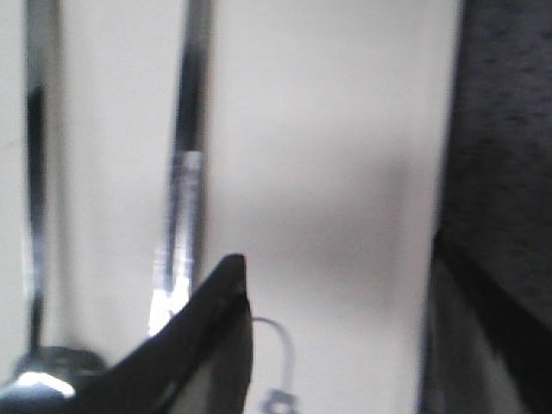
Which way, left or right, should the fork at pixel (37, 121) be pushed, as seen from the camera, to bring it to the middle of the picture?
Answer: Right.
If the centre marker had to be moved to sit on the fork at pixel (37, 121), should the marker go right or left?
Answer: Left.
